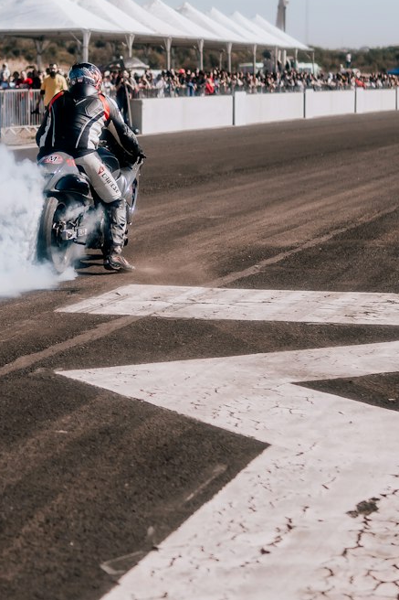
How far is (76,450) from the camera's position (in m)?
5.56

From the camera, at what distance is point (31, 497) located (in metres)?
4.94

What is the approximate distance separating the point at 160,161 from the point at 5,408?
18289mm

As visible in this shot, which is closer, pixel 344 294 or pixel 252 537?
pixel 252 537

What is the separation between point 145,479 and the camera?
519 centimetres

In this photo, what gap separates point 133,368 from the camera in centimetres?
714

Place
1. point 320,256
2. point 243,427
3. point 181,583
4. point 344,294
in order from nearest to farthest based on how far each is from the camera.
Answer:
point 181,583 → point 243,427 → point 344,294 → point 320,256

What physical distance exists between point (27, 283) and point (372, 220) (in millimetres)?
5804

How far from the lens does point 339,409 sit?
6332mm

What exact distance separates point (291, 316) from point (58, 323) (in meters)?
1.60

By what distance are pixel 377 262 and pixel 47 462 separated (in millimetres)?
6615

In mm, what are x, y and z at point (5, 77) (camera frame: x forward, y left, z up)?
(33929, 5262, 6039)

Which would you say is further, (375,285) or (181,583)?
(375,285)

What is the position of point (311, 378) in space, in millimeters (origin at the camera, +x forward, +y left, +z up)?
(6981, -601, -414)

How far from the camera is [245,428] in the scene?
5.96 m

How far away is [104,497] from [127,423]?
1.05m

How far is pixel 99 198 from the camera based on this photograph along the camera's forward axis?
34.9 feet

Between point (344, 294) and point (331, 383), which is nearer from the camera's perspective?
point (331, 383)

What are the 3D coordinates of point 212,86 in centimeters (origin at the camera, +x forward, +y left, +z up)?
(5139, -55, 869)

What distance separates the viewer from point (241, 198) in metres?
17.4

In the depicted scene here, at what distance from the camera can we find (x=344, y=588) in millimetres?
4176

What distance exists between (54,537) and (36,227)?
629 centimetres

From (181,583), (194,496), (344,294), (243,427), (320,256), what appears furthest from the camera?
(320,256)
